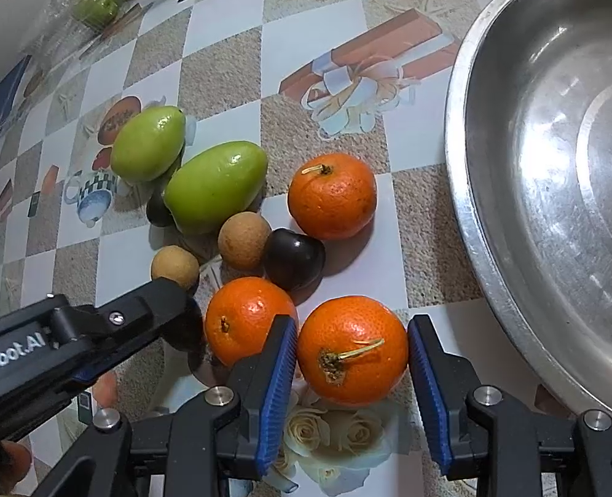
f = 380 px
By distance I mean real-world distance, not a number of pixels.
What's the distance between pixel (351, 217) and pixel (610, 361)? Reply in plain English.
Taking depth into account, pixel (351, 217) and pixel (610, 361) are 12.3 centimeters apart.
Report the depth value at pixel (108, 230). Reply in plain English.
Relative to the camera, pixel (108, 230) sits at a depth of 23.6 centimeters.
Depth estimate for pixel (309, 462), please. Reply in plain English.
In camera coordinates, pixel (309, 462) has a depth of 15.1 centimeters.
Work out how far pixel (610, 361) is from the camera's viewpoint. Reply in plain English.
The camera sees pixel (610, 361) at a depth of 10.9 centimeters.
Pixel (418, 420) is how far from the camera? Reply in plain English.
The photo places pixel (418, 420) at a depth of 13.9 centimeters.
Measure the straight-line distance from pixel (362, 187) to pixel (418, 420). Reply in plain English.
A straight line from pixel (362, 187) to pixel (418, 420) would be 9.8 centimeters long.
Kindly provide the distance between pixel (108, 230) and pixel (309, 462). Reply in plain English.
Pixel (108, 230) and pixel (309, 462) sit about 19.3 centimeters from each other.
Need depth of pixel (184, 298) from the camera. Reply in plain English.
The depth at pixel (184, 298) is 15.6 centimeters.
